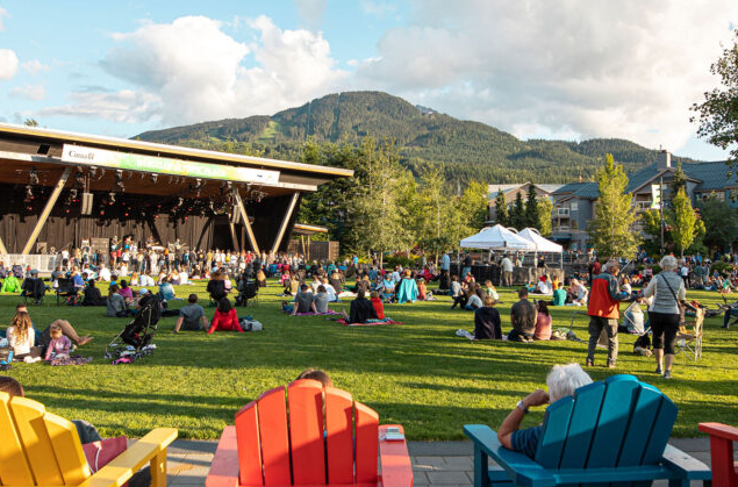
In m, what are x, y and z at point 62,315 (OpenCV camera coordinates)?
(-6.88, 1.62, 14.92)

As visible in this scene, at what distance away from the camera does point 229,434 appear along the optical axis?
338 centimetres

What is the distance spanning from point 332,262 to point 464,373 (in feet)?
100

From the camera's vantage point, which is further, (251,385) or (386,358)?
(386,358)

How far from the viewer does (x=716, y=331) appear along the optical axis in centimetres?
1346

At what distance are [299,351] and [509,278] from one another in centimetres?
1835

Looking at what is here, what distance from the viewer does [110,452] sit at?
11.0ft

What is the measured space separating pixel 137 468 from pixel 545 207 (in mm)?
70323

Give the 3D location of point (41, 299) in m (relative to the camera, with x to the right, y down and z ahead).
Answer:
(-8.81, 1.50, 17.89)

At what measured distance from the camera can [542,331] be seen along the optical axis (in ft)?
37.3

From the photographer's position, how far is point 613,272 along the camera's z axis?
8351 millimetres

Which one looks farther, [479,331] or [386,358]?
[479,331]

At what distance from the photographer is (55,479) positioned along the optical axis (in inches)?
105

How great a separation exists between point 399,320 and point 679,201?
38.9 meters

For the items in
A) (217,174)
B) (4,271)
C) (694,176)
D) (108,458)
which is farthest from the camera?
(694,176)

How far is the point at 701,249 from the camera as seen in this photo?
162 ft

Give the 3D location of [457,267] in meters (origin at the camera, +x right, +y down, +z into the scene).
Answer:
(3.86, 1.06, 28.75)

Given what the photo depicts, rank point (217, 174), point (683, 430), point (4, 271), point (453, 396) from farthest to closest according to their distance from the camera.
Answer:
point (217, 174) → point (4, 271) → point (453, 396) → point (683, 430)

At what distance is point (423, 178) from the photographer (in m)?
51.2

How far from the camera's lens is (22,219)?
3546 centimetres

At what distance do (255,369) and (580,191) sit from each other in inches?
2926

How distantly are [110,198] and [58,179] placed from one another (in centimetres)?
369

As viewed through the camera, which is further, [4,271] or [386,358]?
[4,271]
